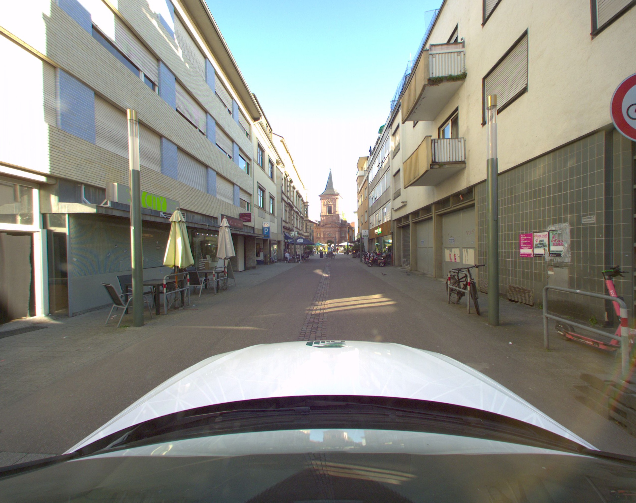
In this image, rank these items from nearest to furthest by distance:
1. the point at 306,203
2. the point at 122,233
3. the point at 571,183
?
1. the point at 571,183
2. the point at 122,233
3. the point at 306,203

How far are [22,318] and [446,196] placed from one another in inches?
543

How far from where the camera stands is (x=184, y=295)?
6796 mm

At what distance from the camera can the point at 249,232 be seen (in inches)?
640

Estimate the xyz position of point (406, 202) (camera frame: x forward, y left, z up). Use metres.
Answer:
(15.63, -5.55, 3.08)

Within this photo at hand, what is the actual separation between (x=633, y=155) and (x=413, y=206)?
10.3 metres

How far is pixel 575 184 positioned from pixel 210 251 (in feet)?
56.3

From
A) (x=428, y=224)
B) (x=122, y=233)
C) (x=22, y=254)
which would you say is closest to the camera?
(x=22, y=254)

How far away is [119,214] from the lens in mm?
6192

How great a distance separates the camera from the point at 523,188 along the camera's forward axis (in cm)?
620

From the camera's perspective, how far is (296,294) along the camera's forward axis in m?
8.27

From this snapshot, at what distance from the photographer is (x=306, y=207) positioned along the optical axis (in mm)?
57925

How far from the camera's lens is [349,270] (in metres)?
17.2

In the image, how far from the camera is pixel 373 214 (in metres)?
28.1

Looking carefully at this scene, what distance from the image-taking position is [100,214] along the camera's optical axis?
226 inches

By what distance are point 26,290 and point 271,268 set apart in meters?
14.8

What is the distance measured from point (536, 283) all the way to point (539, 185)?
236 centimetres

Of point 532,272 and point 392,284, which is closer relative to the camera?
point 532,272

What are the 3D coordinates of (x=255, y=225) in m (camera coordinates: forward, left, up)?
(20.12, 5.63, 2.09)

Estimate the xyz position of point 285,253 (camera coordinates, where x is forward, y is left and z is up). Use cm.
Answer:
(3150, 484, -41)

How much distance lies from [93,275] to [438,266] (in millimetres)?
12991

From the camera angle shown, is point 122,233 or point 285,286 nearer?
point 122,233

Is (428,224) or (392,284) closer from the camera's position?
(392,284)
